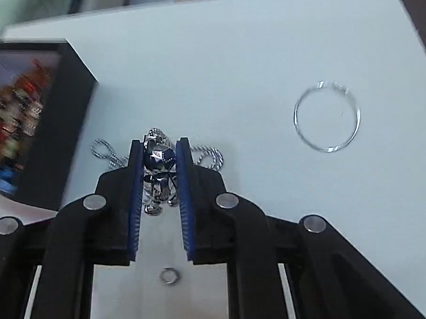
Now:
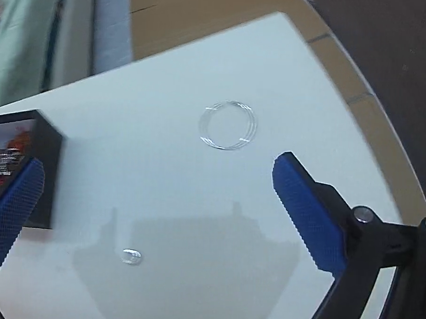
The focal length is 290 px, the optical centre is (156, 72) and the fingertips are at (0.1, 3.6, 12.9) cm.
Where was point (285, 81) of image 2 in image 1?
[395, 75]
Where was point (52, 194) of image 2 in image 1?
[68, 163]
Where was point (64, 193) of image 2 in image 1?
[83, 160]
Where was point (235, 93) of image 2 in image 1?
[338, 73]
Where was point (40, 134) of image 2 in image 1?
[64, 75]
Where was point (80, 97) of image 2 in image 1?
[125, 29]
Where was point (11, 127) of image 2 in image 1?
[27, 58]
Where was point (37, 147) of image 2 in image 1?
[59, 93]
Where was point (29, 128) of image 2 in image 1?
[52, 64]
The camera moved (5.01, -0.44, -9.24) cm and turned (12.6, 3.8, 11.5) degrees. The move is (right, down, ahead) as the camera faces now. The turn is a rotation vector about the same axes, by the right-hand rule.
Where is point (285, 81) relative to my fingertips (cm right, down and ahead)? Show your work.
In image 1: (395, 75)
Lens distortion: too large to triangulate
Depth ~ 28.4 cm
Right of the camera ~ 13.6 cm
Down from the camera ~ 0.9 cm
Offset = (right, down, depth) - fingertips = (13.6, 0.9, 28.4) - (0.1, 3.6, 12.9) = (13.5, -2.7, 15.5) cm
Would the fingertips close on that exact spot? no
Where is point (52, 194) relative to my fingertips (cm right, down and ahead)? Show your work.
In image 1: (68, 163)
Lens distortion: too large to triangulate
Depth ~ 27.5 cm
Right of the camera ~ -11.1 cm
Down from the camera ~ 13.1 cm
Offset = (right, down, depth) - fingertips = (-11.1, 13.1, 27.5) - (0.1, 3.6, 12.9) = (-11.2, 9.5, 14.6) cm
Would the fingertips close on that exact spot? no
